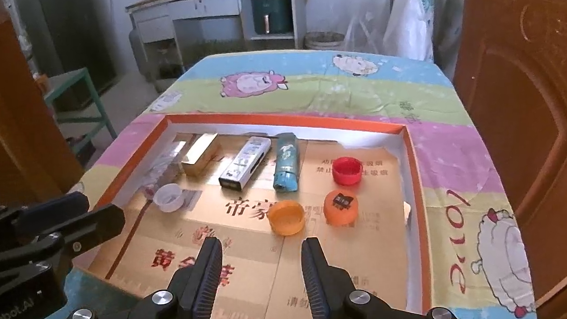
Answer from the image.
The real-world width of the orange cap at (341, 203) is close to 2.9 cm.
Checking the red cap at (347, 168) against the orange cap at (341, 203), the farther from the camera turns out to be the red cap.
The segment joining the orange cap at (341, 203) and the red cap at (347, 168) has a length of 5.4 cm.
